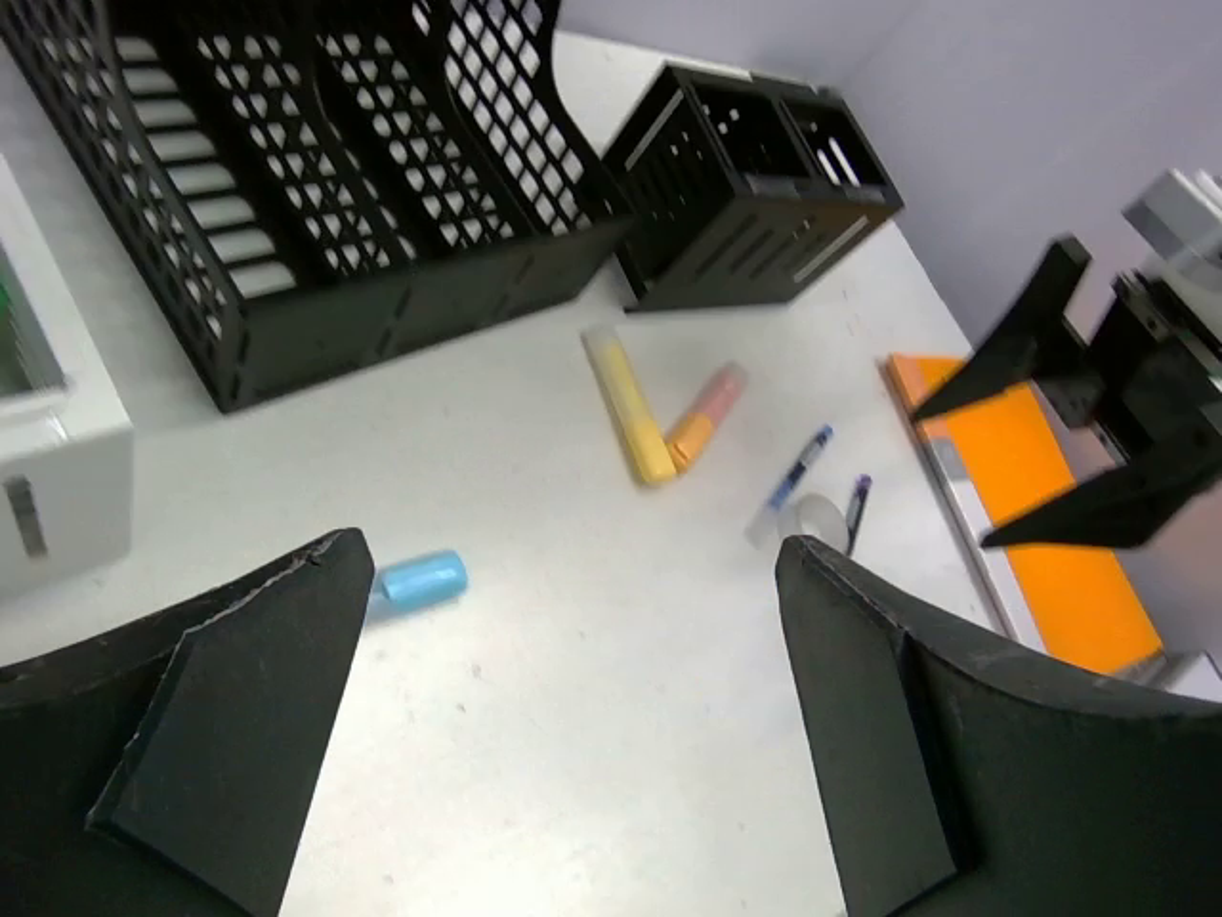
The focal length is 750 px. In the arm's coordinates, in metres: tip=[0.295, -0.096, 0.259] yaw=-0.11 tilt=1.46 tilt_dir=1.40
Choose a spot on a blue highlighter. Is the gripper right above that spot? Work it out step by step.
Blue highlighter: at (417, 577)
Going straight down, the gripper lands at: (322, 756)
Gap right in the picture: about 0.025 m
Gap up in the picture: about 0.083 m
Picture right, in the arm's axes = (cos(yaw), sin(yaw)) = (cos(-0.11), sin(-0.11)) = (0.994, -0.110)
Picture up, in the arm's axes = (-sin(yaw), cos(yaw)) = (0.110, 0.994)
Move = gap right * picture right + gap up * picture up = 0.025 * (0.994, -0.110) + 0.083 * (0.110, 0.994) = (0.034, 0.080) m
New position = tip + move = (0.295, -0.096) + (0.034, 0.080) = (0.329, -0.016) m
Length of the move = sqrt(0.034^2 + 0.080^2) = 0.087 m
Lined up (within 0.02 m)? 0.087 >= 0.02, so no
